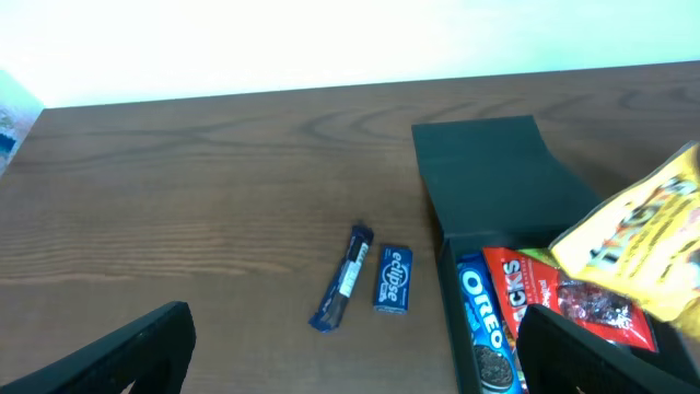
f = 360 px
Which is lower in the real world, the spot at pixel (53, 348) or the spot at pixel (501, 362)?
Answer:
the spot at pixel (53, 348)
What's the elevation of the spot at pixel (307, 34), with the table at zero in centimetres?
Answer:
roughly 8.9 cm
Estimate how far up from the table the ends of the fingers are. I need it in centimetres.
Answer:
roughly 34.8 cm
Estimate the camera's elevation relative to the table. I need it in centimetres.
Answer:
roughly 44.6 cm
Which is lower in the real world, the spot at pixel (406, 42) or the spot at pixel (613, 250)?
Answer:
the spot at pixel (406, 42)
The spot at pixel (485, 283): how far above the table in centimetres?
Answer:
roughly 4.5 cm
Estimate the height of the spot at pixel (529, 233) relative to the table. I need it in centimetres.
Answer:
roughly 7.3 cm
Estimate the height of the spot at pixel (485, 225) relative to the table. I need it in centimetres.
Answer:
roughly 7.5 cm
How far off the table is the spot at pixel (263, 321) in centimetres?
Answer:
roughly 0.0 cm
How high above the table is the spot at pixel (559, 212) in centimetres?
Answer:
roughly 6.7 cm
